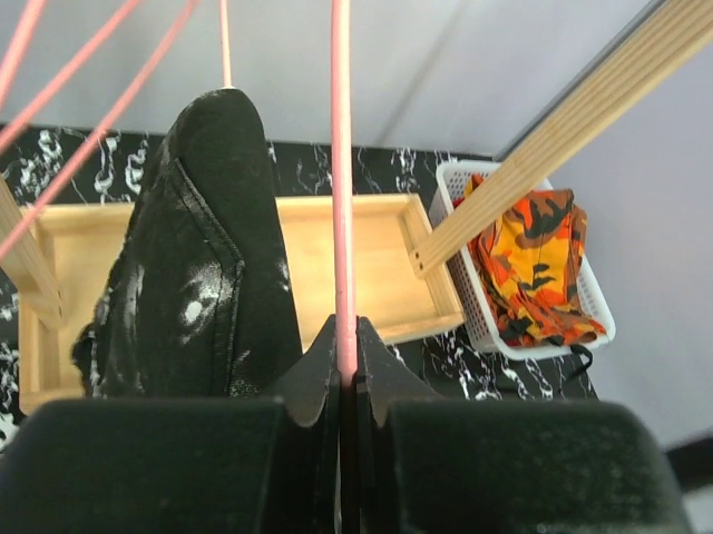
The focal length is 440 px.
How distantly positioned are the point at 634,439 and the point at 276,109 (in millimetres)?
729

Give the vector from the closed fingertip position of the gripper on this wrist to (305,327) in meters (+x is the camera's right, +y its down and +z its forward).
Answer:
(-0.073, 0.062, 0.474)

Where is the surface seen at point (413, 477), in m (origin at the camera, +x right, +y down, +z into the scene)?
(0.004, 0.015, 0.032)

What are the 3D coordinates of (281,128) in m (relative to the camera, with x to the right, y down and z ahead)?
(-0.131, -0.243, 0.736)

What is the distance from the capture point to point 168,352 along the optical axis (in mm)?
159

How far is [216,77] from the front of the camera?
60.5cm

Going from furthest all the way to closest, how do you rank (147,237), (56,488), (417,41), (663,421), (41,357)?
(663,421)
(417,41)
(41,357)
(147,237)
(56,488)

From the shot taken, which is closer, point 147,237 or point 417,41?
point 147,237

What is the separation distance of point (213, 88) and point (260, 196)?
51.9 centimetres

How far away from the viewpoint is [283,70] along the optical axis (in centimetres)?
62.3

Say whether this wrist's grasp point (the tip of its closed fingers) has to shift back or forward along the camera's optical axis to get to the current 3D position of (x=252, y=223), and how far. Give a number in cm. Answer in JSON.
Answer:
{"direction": "forward", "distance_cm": 3.0}

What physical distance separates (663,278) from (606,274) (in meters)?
0.10

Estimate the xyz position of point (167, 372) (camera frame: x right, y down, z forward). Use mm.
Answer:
(-69, 37, 157)

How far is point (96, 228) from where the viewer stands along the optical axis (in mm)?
554

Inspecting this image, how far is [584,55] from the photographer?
0.75m

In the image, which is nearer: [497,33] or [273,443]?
[273,443]

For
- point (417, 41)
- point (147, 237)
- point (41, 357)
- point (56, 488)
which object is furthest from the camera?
point (417, 41)

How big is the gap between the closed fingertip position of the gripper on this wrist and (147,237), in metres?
0.10

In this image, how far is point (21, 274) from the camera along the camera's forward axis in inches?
14.90

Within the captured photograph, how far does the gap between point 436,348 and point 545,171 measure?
32.7 cm

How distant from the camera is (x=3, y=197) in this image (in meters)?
0.32

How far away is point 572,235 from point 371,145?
401 mm

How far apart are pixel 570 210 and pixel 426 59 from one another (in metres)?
0.35

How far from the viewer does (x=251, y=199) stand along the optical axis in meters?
0.18

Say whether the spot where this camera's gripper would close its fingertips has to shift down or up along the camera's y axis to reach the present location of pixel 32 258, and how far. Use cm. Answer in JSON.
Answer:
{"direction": "up", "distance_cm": 3.1}

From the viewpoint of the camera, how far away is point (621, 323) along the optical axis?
2.507 feet

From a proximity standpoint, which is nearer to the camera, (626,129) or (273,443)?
(273,443)
